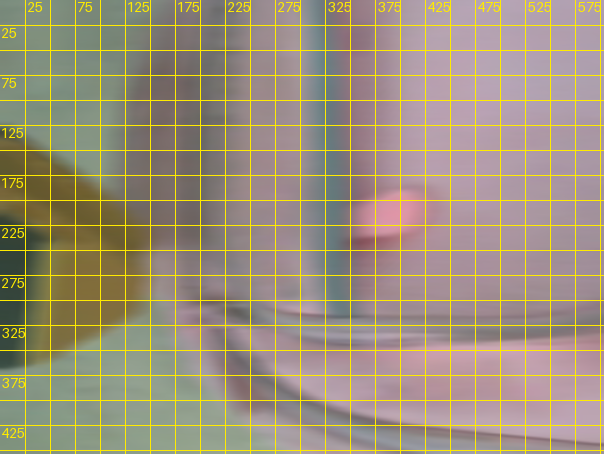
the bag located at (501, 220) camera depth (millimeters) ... 174
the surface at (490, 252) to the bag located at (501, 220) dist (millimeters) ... 9
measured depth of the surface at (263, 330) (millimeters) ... 212
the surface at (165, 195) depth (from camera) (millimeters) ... 254
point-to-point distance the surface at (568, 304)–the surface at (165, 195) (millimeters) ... 160
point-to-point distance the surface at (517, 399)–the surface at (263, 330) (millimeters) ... 85
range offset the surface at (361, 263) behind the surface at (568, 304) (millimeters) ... 26
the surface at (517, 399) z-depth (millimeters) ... 176
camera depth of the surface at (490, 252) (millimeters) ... 174
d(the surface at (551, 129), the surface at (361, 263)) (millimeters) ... 65
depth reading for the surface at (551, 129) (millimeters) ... 173
